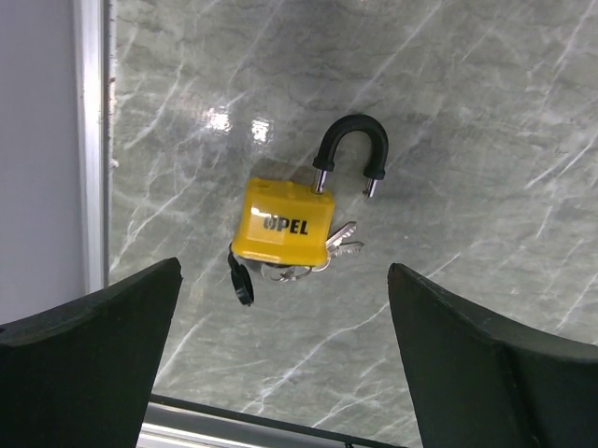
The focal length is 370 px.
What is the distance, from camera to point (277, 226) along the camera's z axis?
0.18 m

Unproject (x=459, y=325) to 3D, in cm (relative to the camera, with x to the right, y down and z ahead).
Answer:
(3.8, 2.4, 8.6)

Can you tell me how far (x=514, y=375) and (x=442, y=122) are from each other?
137mm

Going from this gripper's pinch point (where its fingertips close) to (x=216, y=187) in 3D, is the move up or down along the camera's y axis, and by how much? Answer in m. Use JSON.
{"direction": "up", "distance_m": 0.039}

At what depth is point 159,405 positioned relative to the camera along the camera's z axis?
0.31 m

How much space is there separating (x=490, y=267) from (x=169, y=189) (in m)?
0.19

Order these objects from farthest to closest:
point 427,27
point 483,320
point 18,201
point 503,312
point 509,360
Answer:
point 503,312
point 18,201
point 427,27
point 483,320
point 509,360

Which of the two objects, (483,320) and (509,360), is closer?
(509,360)

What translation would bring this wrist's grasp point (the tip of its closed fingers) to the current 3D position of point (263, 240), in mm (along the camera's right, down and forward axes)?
(-11, -11, 29)

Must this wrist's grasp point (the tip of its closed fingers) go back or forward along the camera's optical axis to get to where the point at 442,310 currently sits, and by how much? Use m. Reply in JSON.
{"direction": "back", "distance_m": 0.053}

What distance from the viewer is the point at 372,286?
0.23 m

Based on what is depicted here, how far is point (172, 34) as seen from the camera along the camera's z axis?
159 millimetres

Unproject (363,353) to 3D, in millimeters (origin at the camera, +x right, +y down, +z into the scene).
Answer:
(46, 91, 260)

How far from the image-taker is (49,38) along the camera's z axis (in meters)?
0.16

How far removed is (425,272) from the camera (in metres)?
0.22

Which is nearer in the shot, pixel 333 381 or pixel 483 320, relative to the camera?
pixel 483 320

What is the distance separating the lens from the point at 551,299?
0.23 meters

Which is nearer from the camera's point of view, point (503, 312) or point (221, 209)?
point (221, 209)

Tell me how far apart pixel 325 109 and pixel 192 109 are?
0.211 feet

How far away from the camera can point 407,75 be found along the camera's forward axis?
163 millimetres

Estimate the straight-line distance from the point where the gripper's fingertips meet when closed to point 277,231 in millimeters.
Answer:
32

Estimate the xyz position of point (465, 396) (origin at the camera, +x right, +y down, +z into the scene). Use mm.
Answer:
(38, 38, 81)

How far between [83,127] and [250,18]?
0.334 ft

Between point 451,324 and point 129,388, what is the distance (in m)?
0.09

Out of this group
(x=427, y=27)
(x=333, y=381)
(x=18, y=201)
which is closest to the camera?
(x=427, y=27)

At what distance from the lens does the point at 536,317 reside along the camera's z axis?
23.5 cm

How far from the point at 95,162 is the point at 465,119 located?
189mm
